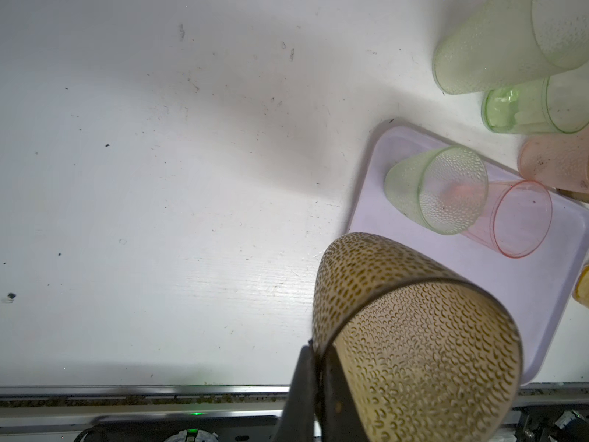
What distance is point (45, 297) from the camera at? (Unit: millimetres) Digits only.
252
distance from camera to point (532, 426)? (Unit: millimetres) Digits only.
388
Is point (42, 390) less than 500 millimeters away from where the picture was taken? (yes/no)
Yes.
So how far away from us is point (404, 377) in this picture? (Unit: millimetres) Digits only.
120
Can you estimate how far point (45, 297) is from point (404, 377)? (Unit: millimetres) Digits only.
311
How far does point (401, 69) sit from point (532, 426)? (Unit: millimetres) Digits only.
569
